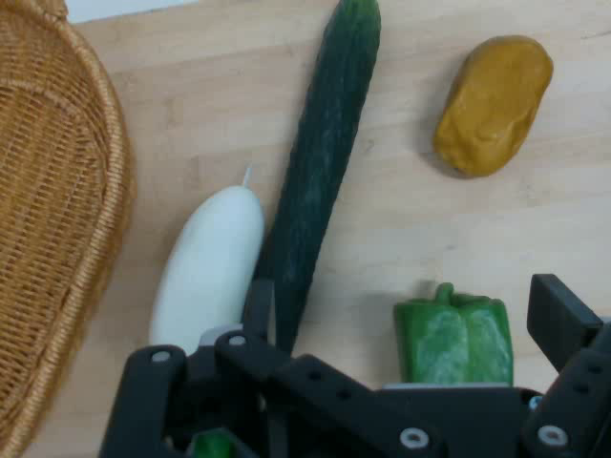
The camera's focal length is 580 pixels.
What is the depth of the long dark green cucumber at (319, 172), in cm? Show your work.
Physical size ≈ 3.5 cm
Endpoints: (288, 164), (342, 179)
Size in pixels = √((342 − 288)² + (179 − 164)²) = 56 px
Depth = focal length × physical size / size in pixels = 580 × 3.5 / 56 = 36.2 cm
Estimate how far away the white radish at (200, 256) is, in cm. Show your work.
Physical size ≈ 5.0 cm
Endpoints: (172, 249), (253, 270)
Size in pixels = √((253 − 172)² + (270 − 249)²) = 84 px
Depth = focal length × physical size / size in pixels = 580 × 5.0 / 84 = 34.5 cm
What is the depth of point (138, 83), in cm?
41.3
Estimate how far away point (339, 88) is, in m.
0.36
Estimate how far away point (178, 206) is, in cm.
39.5
